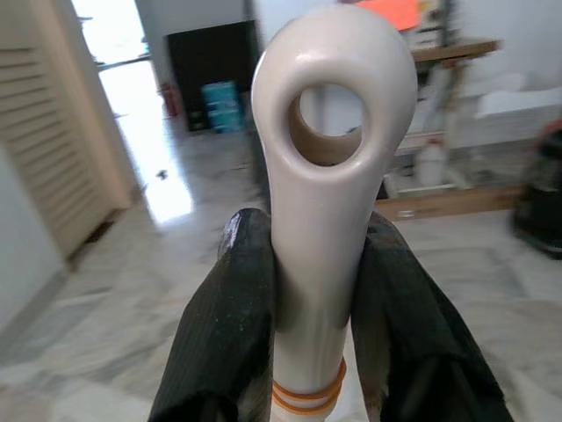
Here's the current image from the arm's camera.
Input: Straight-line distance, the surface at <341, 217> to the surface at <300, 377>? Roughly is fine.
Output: 0.05 metres
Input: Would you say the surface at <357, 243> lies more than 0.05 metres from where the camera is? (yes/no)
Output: yes
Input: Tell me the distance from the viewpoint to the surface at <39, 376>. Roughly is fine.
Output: 1.03 metres
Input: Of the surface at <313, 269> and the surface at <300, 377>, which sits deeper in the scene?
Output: the surface at <300, 377>
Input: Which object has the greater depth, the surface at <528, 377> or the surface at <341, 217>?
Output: the surface at <528, 377>
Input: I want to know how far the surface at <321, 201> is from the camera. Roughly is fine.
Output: 0.06 metres
